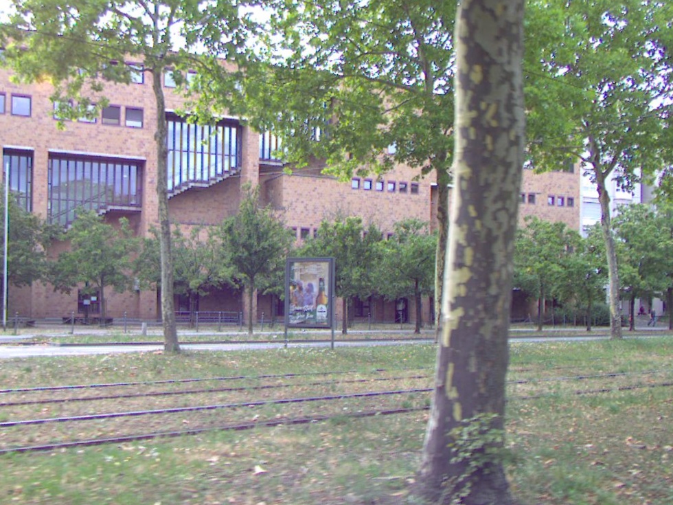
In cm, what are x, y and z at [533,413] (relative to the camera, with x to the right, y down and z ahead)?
(232, 187, 860)

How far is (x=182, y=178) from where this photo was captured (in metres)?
53.8

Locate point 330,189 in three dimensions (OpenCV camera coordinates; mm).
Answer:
(-666, -5081, 58972)

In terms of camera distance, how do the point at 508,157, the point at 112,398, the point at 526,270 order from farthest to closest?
the point at 526,270, the point at 112,398, the point at 508,157

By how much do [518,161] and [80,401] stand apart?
6950 millimetres

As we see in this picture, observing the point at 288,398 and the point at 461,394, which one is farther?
the point at 288,398

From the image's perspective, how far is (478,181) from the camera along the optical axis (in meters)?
4.17

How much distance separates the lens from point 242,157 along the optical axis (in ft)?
182

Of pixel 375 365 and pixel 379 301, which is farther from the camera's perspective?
pixel 379 301

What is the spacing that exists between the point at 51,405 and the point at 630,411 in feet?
23.7

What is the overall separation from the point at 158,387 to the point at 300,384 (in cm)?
240

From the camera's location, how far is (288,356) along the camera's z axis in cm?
1599

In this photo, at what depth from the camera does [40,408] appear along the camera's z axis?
792 centimetres

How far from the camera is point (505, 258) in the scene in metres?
4.30

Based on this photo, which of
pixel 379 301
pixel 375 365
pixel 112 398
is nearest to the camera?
pixel 112 398

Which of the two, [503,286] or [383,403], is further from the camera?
[383,403]

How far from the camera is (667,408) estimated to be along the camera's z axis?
9168mm

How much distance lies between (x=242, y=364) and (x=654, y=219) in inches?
2053

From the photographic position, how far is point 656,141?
2973cm

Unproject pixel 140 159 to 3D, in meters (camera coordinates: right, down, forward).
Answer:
(-15.33, -7.05, 51.68)

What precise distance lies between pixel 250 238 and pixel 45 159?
27.2 meters

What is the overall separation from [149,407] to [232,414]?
3.69ft

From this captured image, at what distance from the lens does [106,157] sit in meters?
53.3
